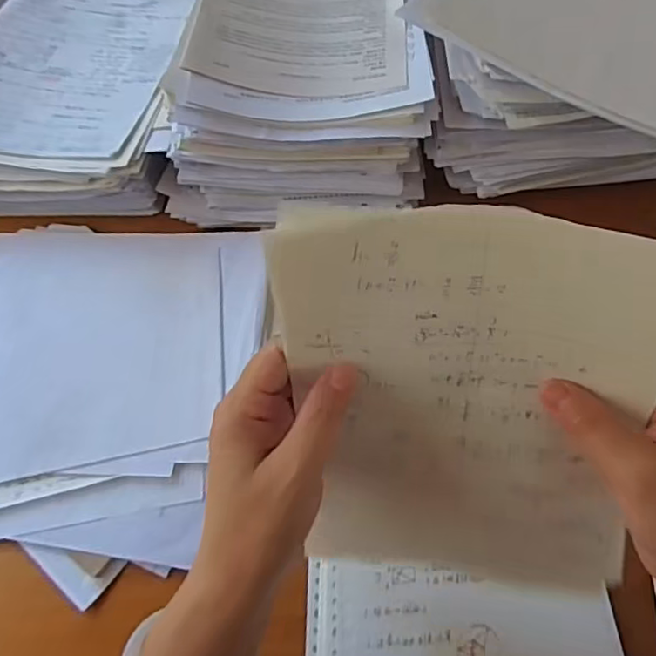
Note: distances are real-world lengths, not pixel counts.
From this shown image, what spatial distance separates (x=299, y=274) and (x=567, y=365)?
0.468 feet

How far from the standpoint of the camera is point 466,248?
259 mm

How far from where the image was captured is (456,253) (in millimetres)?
262

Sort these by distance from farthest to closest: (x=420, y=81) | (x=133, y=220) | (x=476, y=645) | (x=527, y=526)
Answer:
(x=133, y=220) > (x=420, y=81) > (x=476, y=645) > (x=527, y=526)

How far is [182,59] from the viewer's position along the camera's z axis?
483 millimetres

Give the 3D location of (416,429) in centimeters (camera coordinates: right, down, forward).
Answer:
(5.1, 5.3, 34.3)

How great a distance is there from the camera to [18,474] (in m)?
0.51

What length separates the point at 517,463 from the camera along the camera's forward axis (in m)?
0.35

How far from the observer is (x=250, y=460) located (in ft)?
0.98

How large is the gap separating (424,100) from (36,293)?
0.39 metres

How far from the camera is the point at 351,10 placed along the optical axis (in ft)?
1.78

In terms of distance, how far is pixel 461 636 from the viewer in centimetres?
42.7

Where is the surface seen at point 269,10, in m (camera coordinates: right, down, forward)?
(-0.058, -0.313, 0.541)

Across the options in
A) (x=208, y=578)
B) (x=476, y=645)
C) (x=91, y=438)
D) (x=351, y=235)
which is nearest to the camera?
(x=351, y=235)

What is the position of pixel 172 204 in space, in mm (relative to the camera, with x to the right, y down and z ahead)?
(-151, -126, 584)

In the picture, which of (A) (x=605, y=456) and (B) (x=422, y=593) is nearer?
(A) (x=605, y=456)

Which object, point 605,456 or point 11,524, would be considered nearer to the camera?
point 605,456

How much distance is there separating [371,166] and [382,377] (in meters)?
0.27

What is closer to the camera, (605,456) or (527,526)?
(605,456)

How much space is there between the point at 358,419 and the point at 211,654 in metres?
0.12

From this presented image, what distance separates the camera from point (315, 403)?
0.996ft

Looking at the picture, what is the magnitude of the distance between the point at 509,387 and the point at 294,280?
0.421 feet

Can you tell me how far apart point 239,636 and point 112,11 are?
2.051 feet
